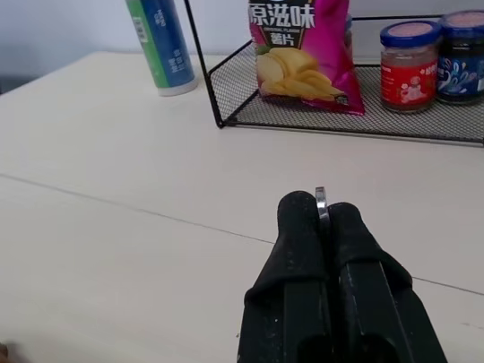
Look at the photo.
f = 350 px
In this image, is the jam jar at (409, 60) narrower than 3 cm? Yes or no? no
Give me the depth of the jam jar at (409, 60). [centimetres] 34.5 cm
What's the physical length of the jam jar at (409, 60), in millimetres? 91 mm
